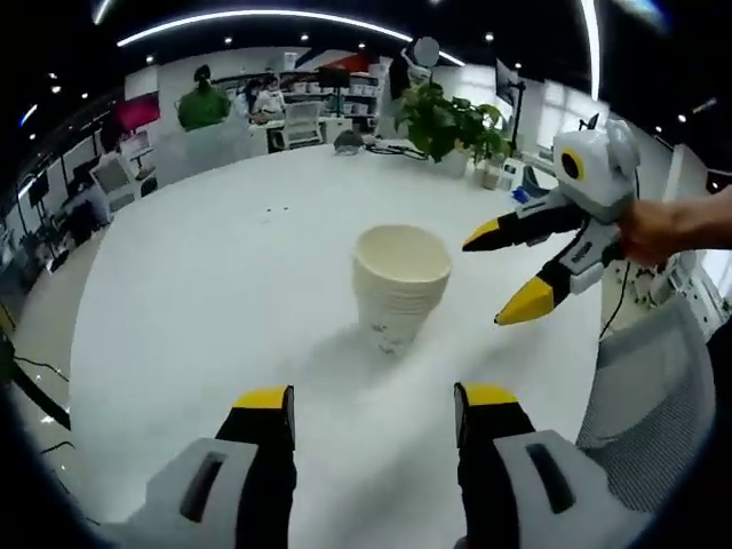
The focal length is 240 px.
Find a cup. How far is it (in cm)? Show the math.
Pixel: (403, 265)
Endpoints: (352, 278), (440, 300)
Span in the image = √((440 - 352)² + (300 - 278)²) = 91 px
Actual span ≈ 6.5 cm
Distance from the camera = focal length × actual span / span in the image = 240 × 6.5 / 91 = 17.1 cm
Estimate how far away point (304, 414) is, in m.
0.179
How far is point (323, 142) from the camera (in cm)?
279.9
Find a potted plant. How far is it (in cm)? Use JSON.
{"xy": [451, 130], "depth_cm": 61.8}
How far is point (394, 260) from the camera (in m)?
0.182
